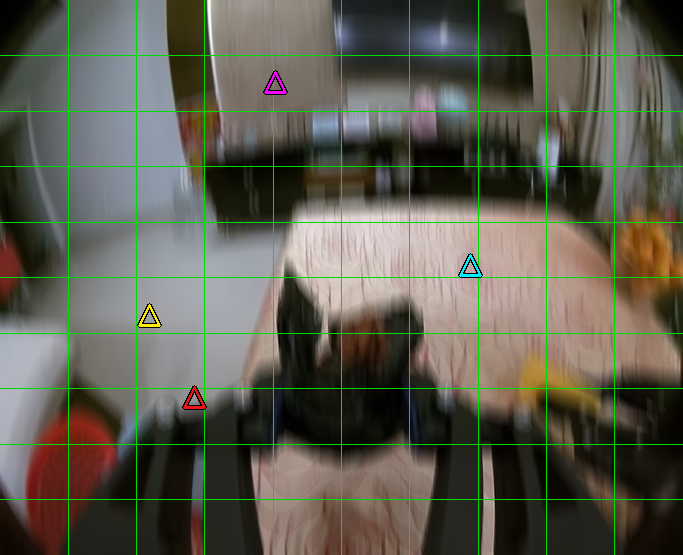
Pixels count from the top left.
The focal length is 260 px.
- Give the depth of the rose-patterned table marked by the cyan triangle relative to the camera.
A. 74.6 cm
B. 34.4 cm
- B.
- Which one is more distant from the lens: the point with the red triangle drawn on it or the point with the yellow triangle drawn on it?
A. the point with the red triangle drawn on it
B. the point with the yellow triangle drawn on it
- B.
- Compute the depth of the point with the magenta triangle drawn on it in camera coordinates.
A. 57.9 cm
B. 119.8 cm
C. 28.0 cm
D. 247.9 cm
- B.
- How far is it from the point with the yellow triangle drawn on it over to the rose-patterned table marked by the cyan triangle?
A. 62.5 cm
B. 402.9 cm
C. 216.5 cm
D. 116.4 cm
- D.
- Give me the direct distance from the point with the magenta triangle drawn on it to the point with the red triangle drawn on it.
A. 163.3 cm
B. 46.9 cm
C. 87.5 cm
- A.
